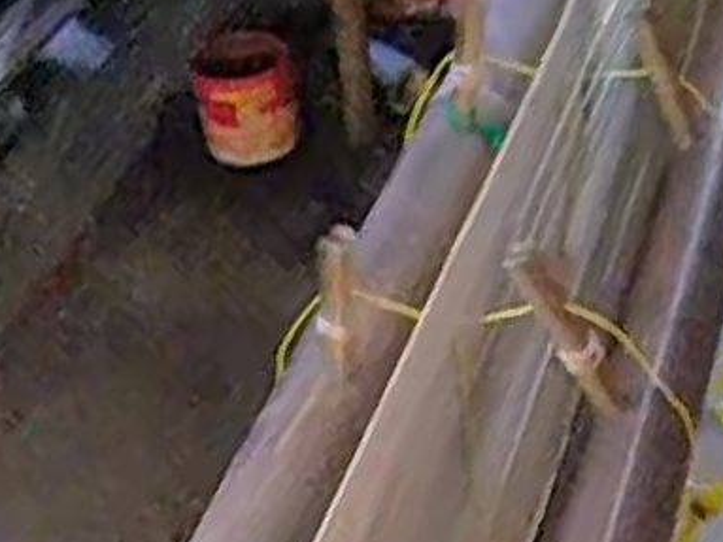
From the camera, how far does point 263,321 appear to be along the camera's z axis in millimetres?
2023

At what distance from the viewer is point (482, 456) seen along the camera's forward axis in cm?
59.7

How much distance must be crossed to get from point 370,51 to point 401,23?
0.073 m

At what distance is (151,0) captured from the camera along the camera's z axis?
5.842ft

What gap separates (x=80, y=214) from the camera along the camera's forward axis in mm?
1823

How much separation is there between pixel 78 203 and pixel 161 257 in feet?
0.467

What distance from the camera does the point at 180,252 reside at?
6.458 ft

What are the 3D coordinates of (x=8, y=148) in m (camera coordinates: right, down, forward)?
(-0.424, -0.148, 1.737)

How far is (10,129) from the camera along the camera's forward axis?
5.685 feet

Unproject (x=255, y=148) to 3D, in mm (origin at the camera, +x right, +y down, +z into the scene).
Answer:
(-146, -174, 1966)

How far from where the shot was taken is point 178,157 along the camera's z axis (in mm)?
1921

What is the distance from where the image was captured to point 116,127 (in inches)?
72.08

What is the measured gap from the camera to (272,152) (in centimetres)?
197.1

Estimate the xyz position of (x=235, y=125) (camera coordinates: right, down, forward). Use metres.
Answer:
(-0.171, -0.201, 1.932)
